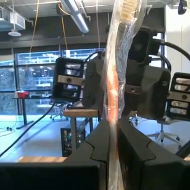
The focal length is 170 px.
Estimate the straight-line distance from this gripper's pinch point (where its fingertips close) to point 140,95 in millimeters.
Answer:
103

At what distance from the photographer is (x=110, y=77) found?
109 mm

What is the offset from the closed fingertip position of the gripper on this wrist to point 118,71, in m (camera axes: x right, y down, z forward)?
(0.003, -0.036, 0.001)

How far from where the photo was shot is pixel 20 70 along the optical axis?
4.73m

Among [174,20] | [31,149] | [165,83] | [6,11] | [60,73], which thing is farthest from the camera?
[174,20]

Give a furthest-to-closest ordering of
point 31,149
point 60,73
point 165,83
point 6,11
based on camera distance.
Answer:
point 6,11 → point 31,149 → point 60,73 → point 165,83

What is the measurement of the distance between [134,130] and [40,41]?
495.7 centimetres

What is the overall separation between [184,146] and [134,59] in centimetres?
40.1

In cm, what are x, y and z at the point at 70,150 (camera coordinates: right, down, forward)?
(-34.9, 77.6, 237.9)

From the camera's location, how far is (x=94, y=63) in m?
0.20

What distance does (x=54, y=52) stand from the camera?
4.59 metres

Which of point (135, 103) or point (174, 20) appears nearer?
point (135, 103)

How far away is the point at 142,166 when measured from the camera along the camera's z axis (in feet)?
0.19

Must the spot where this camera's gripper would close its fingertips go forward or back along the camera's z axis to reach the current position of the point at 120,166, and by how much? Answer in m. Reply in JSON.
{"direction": "back", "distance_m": 0.020}

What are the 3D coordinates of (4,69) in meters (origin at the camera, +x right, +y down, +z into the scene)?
(-2.528, -0.711, 4.775)

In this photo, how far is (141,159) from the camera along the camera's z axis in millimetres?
60

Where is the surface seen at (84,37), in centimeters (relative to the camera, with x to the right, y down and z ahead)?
(-26.6, -149.7, 444.5)

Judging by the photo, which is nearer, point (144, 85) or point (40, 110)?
point (144, 85)

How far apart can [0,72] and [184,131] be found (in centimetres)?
486.9

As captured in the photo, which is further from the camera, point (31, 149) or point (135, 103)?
point (31, 149)

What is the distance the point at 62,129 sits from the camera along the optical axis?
2433 mm

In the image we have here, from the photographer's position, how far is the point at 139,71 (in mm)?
211

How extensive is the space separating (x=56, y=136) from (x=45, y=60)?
216.5 centimetres

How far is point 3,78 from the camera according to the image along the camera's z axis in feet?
15.73

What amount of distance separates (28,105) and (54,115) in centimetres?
73.6

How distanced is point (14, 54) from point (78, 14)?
2.56 meters

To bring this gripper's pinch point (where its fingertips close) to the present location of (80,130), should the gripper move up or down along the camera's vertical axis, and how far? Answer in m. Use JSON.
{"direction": "down", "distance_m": 0.451}
